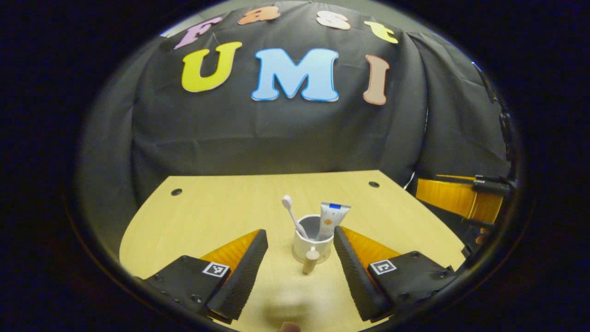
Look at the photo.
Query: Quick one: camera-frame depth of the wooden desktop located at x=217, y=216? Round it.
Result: 38 centimeters.
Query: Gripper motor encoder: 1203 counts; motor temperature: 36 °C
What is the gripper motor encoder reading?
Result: 1203 counts
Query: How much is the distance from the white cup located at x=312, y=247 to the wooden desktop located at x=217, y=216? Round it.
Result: 30 centimeters.
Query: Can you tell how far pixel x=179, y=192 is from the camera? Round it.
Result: 46 centimeters.
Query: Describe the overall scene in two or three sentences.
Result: A gripper with two dark-edged, orange fingers reaches over a light wood-coloured table, where a white cup holds a toothbrush and a tube. Behind the table hangs a dark cloth decorated with large colourful letters. The whole view is seen through a round fisheye lens.
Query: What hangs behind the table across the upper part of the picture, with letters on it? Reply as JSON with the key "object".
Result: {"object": "dark cloth backdrop"}
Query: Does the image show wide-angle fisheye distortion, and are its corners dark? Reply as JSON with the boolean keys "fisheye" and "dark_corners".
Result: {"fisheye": true, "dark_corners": true}
